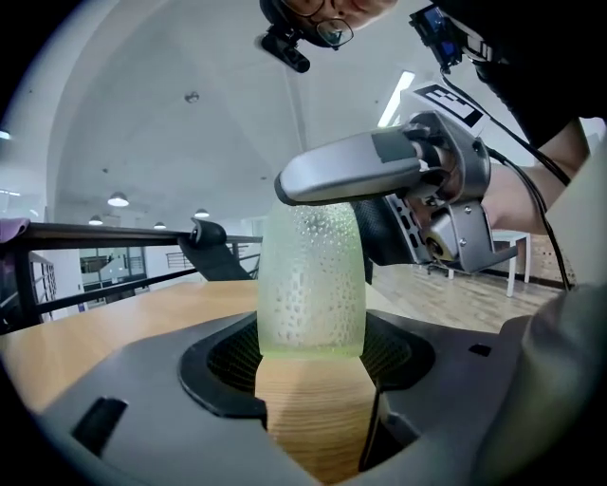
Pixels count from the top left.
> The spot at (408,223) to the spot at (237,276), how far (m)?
approximately 0.95 m
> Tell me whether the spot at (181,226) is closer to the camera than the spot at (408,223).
no
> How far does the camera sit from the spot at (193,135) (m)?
approximately 2.09 m
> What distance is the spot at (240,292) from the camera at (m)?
approximately 0.41 m
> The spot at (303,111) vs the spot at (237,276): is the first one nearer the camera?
no
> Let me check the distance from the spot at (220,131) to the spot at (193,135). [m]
approximately 0.58 m
